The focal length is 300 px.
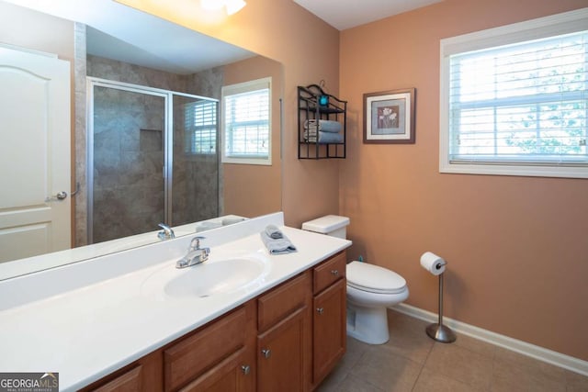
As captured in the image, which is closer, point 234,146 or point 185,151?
point 185,151

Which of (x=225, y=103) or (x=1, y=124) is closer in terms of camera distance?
(x=1, y=124)

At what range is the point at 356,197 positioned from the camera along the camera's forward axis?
2762mm

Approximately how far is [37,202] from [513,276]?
2.65 meters

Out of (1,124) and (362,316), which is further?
(362,316)

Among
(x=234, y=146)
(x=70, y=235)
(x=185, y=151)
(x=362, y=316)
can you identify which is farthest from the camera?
(x=362, y=316)

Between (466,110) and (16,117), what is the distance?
249 centimetres

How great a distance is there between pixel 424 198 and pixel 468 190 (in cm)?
30

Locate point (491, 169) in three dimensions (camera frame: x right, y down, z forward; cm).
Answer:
(136, -18, 209)

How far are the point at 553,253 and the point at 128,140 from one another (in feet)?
8.22

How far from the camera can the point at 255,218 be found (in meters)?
1.95

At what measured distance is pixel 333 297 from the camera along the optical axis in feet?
5.45

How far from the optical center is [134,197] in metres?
1.35

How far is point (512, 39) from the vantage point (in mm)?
1976

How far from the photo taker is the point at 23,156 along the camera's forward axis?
1.03 metres

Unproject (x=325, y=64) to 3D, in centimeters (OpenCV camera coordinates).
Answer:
(27, -111, 257)

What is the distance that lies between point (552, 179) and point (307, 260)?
1653 millimetres

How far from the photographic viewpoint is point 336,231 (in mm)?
2459

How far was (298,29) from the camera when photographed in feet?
7.39

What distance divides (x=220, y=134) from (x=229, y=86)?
280mm

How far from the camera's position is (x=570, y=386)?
175 centimetres

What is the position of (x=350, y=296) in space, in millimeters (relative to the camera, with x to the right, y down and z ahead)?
(391, 692, 2102)

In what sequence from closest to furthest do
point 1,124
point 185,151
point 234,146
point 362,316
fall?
point 1,124 < point 185,151 < point 234,146 < point 362,316
